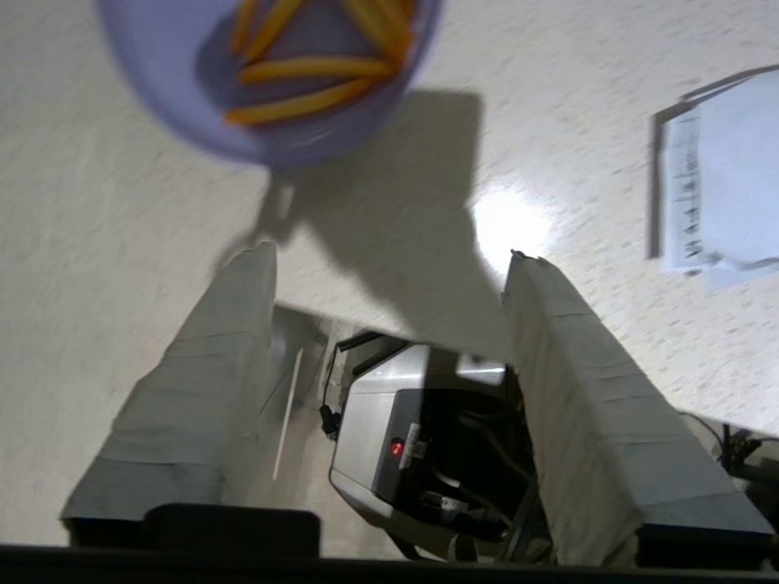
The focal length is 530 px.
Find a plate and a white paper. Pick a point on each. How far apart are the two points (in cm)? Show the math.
Plate: pixel (190, 92), depth ≈ 32.1 cm
White paper: pixel (763, 162), depth ≈ 27.6 cm
Difference across the image ≈ 32.2 cm
Depth difference = 32.1 - 27.6 = 4.5 cm
Straight-line distance = sqrt(difference across the image^2 + depth difference^2) = sqrt(32.2^2 + 4.5^2) = 32.5 cm
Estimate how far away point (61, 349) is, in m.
0.387
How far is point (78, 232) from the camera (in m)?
0.356
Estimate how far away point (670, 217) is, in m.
0.294
